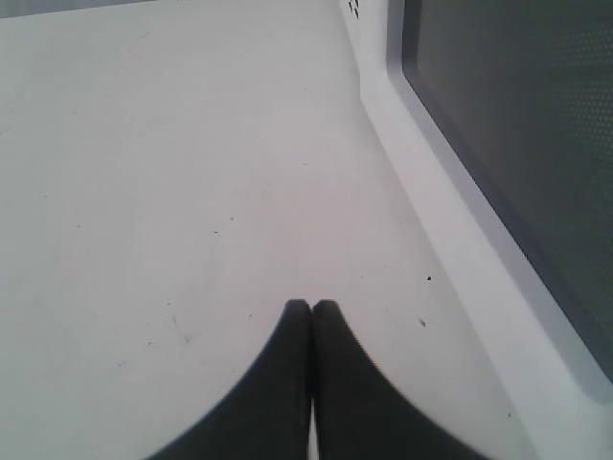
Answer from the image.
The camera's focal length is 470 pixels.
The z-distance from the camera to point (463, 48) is 9.4 in.
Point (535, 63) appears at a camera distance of 7.5 in.
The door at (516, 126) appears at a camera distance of 8.0 in.
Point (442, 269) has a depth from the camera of 11.2 in.
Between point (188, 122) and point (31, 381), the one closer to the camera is point (31, 381).
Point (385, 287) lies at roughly 11.0 in from the camera.
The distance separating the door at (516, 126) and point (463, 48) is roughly 2.3 in.
